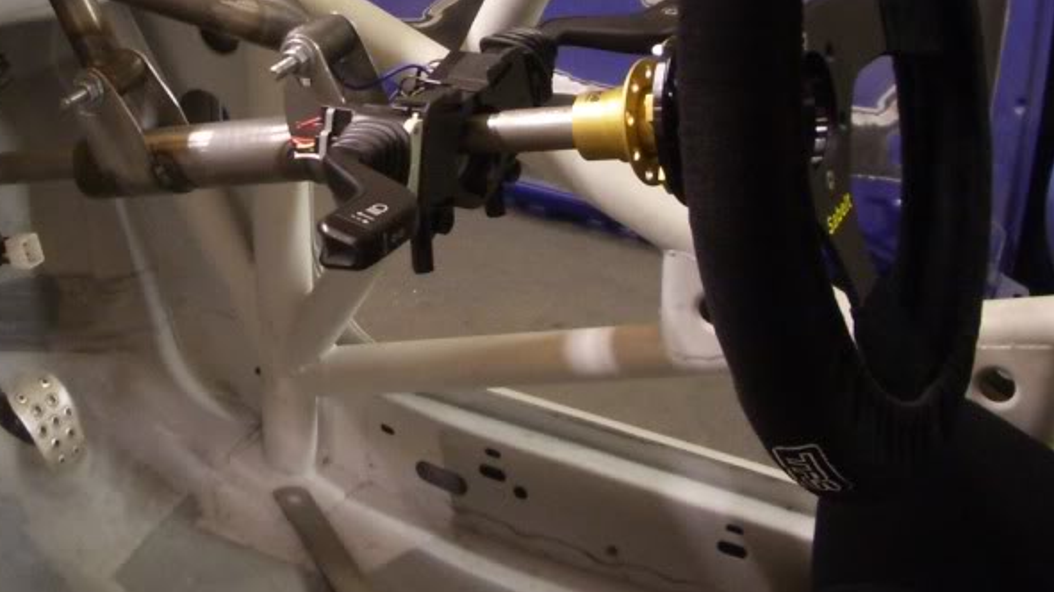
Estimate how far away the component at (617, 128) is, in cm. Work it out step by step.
Edges: (645, 56), (645, 185)
Actual span ≈ 6.3 cm
Span in pixels = 185 − 56 = 129 px
Focal length ≈ 1850 px
Depth = focal length × actual span / span in pixels = 1850 × 6.3 / 129 = 90.3 cm
